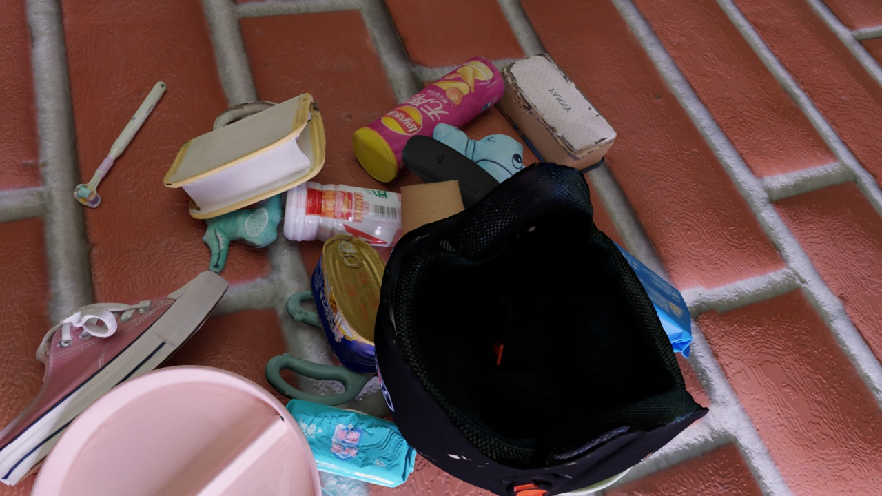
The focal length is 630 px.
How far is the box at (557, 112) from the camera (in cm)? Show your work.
Edges: (507, 65), (595, 165)
True size across the view ≈ 17.8 cm
Apparent size = sqrt((595 - 507)^2 + (165 - 65)^2) = 133 px
Depth = focal length * true size / apparent size = 630 * 17.8 / 133 = 84.3 cm
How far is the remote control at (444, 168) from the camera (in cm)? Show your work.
Edges: (405, 144), (487, 194)
True size across the view ≈ 10.7 cm
Apparent size = sqrt((487 - 405)^2 + (194 - 144)^2) = 96 px
Depth = focal length * true size / apparent size = 630 * 10.7 / 96 = 70.2 cm
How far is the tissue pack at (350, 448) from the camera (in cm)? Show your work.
Edges: (296, 422), (415, 451)
True size across the view ≈ 10.9 cm
Apparent size = sqrt((415 - 296)^2 + (451 - 422)^2) = 122 px
Depth = focal length * true size / apparent size = 630 * 10.9 / 122 = 56.3 cm
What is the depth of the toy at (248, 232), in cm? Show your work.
Edges: (202, 241), (282, 212)
True size across the view ≈ 9.1 cm
Apparent size = sqrt((282 - 202)^2 + (241 - 212)^2) = 85 px
Depth = focal length * true size / apparent size = 630 * 9.1 / 85 = 67.4 cm
